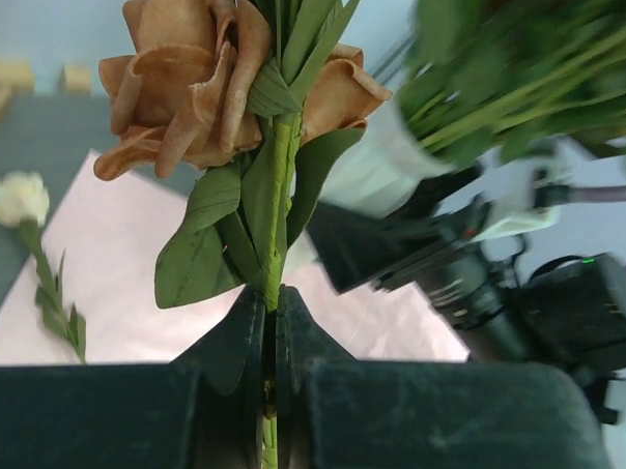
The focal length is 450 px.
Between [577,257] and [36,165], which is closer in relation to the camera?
[577,257]

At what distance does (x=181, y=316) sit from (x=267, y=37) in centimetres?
33.3

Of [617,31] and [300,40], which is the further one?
[617,31]

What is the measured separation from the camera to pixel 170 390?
0.038 meters

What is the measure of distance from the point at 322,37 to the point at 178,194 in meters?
0.382

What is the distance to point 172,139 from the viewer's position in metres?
0.109

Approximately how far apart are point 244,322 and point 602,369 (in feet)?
0.993

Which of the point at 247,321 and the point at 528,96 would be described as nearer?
the point at 247,321

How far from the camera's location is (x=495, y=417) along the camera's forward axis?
32 millimetres

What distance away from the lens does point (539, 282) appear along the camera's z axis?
32.9 cm

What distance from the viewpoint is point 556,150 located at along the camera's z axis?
282 mm

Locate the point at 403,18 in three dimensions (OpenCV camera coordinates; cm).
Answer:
(13.4, -32.3, 68.2)

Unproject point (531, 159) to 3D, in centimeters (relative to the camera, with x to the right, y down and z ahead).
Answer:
(13.5, -4.6, 29.0)

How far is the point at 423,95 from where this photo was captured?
27.6cm

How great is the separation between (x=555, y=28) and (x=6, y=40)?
0.430 meters

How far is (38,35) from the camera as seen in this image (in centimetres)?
39.4

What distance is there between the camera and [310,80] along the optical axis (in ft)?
0.350
